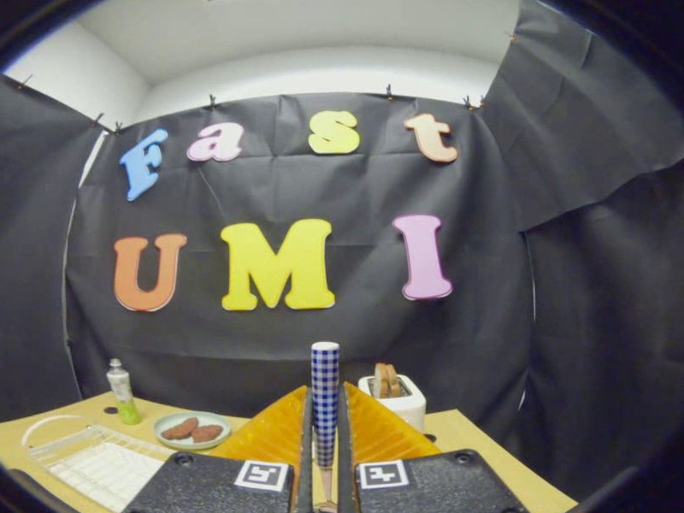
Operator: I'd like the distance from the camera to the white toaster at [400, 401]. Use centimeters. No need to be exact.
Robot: ~44 centimetres
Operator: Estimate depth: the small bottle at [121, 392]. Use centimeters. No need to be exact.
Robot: ~44 centimetres
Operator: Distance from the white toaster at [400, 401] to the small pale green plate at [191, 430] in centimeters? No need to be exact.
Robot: ~52 centimetres
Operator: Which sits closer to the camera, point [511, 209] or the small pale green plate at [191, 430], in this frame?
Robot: The small pale green plate at [191, 430]
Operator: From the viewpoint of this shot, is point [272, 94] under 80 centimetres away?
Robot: No
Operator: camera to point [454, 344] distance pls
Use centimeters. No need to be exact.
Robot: ~79 centimetres
